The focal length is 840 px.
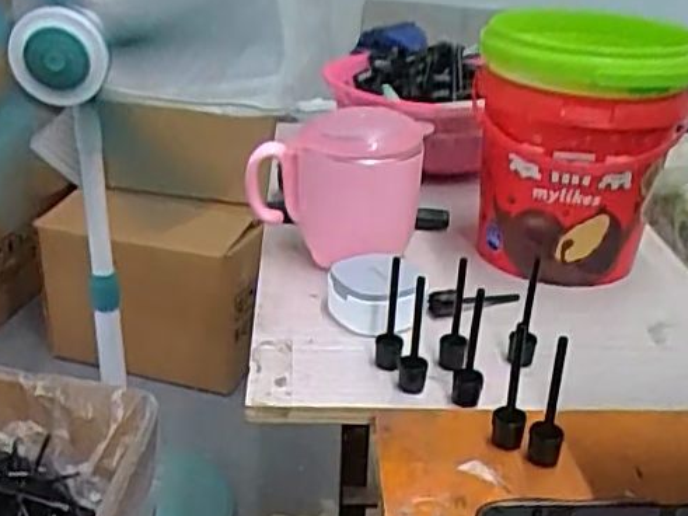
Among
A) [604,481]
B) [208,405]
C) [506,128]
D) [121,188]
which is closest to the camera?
[604,481]

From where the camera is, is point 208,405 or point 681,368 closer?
point 681,368

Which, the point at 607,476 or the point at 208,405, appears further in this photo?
the point at 208,405

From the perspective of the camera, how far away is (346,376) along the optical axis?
1.491 ft

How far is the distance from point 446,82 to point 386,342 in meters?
0.311

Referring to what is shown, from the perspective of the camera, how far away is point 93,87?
0.907 m

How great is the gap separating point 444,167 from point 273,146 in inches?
7.92

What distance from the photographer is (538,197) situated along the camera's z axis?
0.526 metres

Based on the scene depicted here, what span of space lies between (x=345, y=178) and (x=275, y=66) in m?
1.062

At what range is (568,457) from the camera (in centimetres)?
37.4

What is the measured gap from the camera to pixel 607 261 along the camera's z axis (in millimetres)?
543

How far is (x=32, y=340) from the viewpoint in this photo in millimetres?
1780

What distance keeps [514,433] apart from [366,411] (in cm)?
7.7

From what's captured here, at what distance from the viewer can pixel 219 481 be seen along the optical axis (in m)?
1.449

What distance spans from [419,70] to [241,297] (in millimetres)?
908

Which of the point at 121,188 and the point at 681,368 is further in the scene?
the point at 121,188

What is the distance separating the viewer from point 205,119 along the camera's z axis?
140.6cm

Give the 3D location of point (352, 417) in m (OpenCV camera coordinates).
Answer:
(0.004, 0.081, 0.428)

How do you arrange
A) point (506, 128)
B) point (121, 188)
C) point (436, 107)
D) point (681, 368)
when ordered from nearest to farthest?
point (681, 368), point (506, 128), point (436, 107), point (121, 188)

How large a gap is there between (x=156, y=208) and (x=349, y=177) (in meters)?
1.151

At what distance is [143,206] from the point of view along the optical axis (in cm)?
162.3

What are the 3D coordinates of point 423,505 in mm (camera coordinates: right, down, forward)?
(34, 105, 357)

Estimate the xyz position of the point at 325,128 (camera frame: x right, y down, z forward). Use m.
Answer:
(-0.011, -0.082, 0.533)
